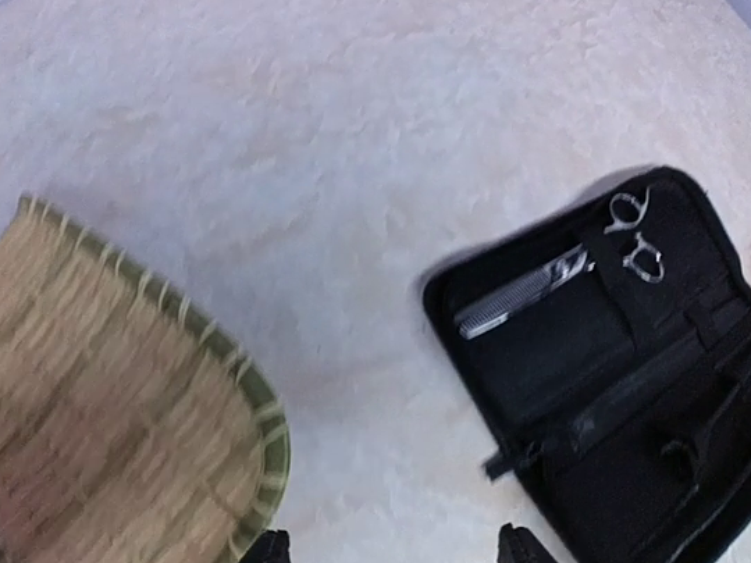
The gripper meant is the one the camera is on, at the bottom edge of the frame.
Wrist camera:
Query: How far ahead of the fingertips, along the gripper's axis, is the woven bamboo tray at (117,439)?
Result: about 3.8 in
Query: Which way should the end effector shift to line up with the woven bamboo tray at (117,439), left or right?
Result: left
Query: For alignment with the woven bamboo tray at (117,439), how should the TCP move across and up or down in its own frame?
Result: left: 5.2 in and down: 2.3 in
